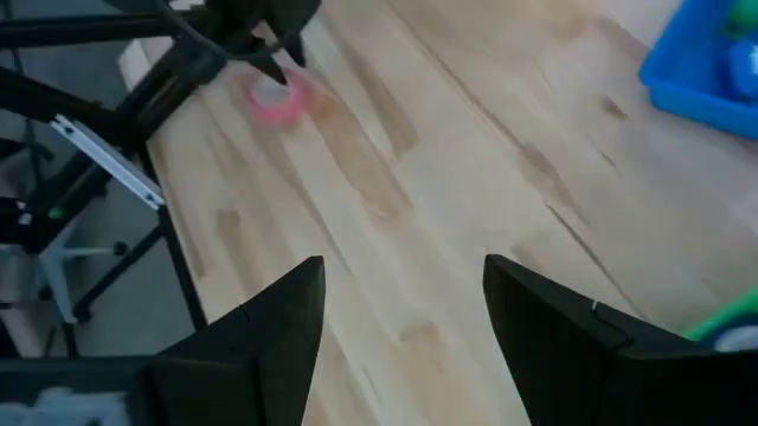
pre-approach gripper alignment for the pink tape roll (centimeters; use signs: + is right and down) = (-12.7, -0.5)
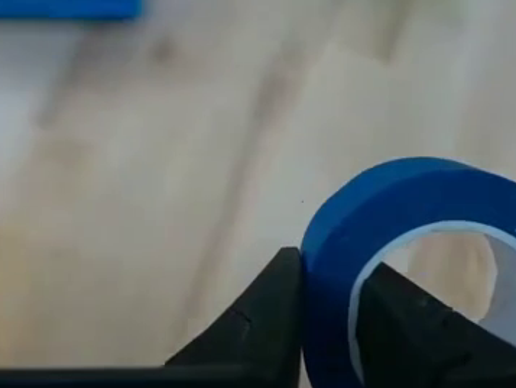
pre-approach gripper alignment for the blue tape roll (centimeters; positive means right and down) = (1.7, -2.1)
